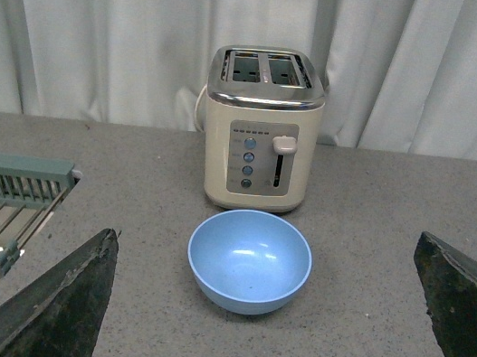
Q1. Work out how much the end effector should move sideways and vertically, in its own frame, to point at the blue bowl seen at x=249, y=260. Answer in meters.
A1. To center the blue bowl seen at x=249, y=260 on the tool axis, the gripper moves 0.016 meters right and 0.249 meters down.

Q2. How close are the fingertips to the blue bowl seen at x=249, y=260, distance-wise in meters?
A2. Around 0.358 meters to the blue bowl seen at x=249, y=260.

